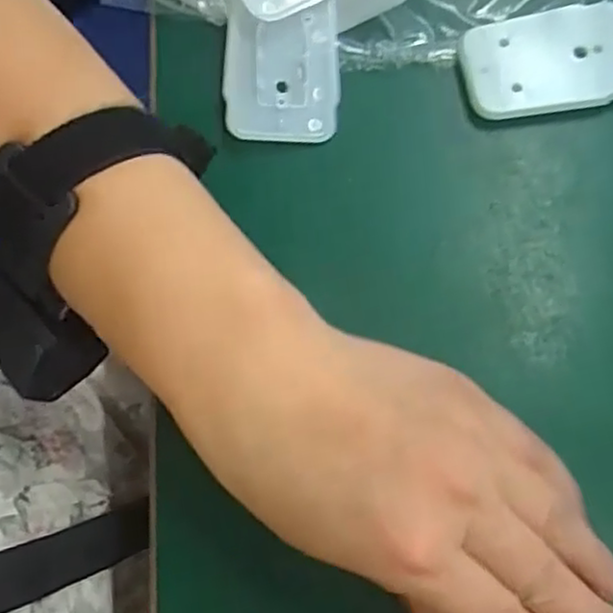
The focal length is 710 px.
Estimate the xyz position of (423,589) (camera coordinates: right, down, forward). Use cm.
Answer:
(3.2, 7.6, 19.2)

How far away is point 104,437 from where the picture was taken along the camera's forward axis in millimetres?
379

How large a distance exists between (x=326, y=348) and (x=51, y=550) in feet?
0.57

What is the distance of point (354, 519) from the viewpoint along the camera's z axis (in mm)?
192

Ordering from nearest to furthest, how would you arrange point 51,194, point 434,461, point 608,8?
point 434,461 → point 51,194 → point 608,8

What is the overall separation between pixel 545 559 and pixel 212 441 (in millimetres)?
104

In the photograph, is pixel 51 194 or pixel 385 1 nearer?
pixel 51 194

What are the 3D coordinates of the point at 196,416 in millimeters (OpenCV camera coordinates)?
(-32, 32, 206)

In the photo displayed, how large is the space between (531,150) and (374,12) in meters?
0.09

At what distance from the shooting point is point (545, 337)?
0.865ft

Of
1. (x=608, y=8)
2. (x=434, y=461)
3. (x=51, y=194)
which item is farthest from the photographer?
(x=608, y=8)

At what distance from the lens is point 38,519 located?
1.022 ft

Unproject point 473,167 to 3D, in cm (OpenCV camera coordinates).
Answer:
(6.8, -5.6, 28.3)

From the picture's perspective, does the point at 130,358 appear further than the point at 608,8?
No

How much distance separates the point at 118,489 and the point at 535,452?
0.725 ft

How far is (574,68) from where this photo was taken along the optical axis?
10.90 inches

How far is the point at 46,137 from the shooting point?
0.22 m

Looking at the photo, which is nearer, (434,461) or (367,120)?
(434,461)

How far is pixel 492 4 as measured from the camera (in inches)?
11.53

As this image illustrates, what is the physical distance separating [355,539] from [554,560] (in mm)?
65

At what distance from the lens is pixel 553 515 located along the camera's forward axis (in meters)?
0.21

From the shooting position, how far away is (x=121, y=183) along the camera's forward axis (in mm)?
218

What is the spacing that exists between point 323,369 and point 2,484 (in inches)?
7.08
